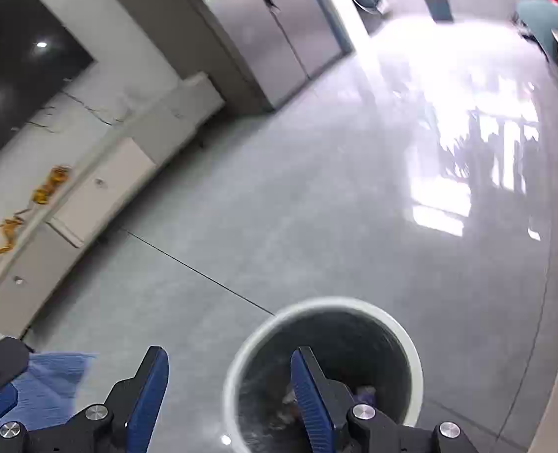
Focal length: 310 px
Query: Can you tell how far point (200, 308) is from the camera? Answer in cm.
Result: roughly 86.4 cm
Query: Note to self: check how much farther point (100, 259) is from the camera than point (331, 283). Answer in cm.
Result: roughly 63.5 cm
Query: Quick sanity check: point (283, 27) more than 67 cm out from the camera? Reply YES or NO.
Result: YES
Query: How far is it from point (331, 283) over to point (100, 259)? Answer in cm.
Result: roughly 123.5 cm
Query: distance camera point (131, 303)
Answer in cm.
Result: roughly 101.4 cm
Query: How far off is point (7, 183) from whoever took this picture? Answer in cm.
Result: roughly 111.3 cm
